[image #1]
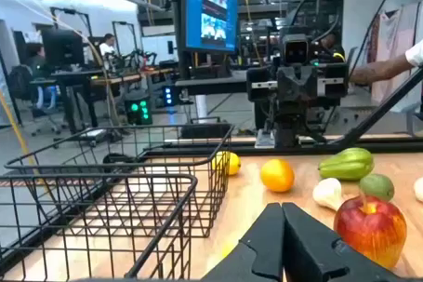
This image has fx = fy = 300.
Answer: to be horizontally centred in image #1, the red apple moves left.
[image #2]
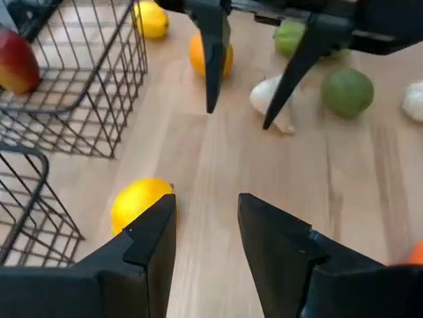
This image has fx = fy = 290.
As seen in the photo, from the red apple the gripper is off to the right.
